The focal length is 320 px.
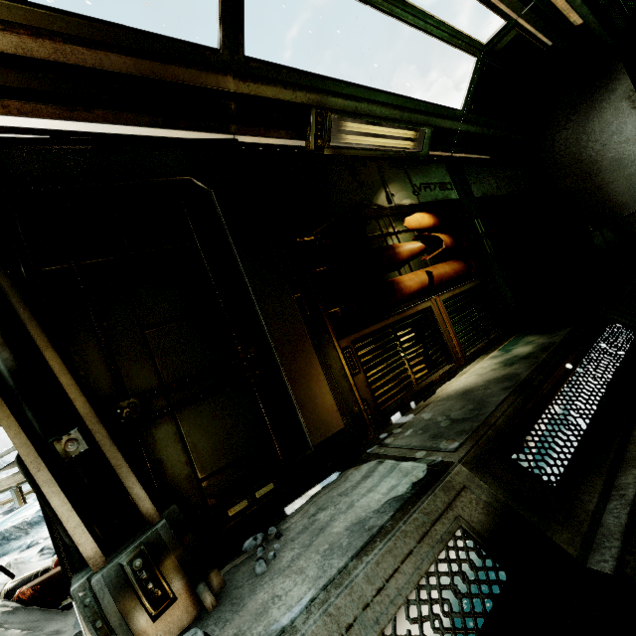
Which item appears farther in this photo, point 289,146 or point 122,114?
point 289,146

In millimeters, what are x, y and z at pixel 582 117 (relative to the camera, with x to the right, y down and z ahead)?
(5111, -3864, 6137)

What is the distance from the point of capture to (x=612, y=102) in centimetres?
579

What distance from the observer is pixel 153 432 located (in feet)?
6.07

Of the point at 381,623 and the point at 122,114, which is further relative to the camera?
the point at 122,114

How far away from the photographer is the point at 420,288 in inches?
143

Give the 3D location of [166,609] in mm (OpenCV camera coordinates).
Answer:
(-642, 1236, 1348)

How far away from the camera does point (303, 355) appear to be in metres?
2.40

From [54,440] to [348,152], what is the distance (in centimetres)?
341

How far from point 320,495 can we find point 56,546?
1384 mm

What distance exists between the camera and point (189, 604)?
4.60 feet

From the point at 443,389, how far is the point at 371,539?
2.03 meters

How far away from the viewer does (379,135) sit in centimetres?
368

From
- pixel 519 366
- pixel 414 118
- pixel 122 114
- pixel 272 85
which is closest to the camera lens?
pixel 122 114

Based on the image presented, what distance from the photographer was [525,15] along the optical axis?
151 inches

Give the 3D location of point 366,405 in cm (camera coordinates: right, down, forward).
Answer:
(41, 75, 271)

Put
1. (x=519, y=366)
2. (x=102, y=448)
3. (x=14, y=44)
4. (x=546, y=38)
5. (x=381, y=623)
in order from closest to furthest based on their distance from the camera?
(x=381, y=623) → (x=102, y=448) → (x=14, y=44) → (x=519, y=366) → (x=546, y=38)

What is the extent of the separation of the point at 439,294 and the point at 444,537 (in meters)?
2.74

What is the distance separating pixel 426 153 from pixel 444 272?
5.51 feet

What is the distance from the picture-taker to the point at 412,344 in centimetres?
330

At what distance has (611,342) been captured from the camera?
128 inches

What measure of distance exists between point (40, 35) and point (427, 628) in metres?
4.65
